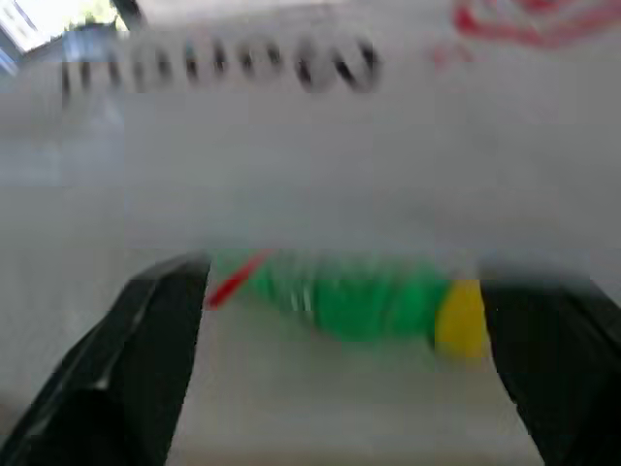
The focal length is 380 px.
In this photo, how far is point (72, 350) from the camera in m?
0.063

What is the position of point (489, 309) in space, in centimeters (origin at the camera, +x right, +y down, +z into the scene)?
(4.4, 1.8, 9.1)

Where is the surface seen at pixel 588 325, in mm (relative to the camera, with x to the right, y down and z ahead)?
(48, 16, 64)

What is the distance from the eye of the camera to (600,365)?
6.0cm

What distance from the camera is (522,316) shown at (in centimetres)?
7.9

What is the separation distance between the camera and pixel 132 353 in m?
0.061

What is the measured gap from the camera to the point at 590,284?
0.072m

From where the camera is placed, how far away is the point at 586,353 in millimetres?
62

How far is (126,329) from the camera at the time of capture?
6.3 centimetres

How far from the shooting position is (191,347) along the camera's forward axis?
8.9 cm

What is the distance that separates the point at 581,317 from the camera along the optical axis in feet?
0.215

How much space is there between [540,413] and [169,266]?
80 millimetres

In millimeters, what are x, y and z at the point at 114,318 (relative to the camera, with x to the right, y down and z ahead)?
(-33, 15, 66)
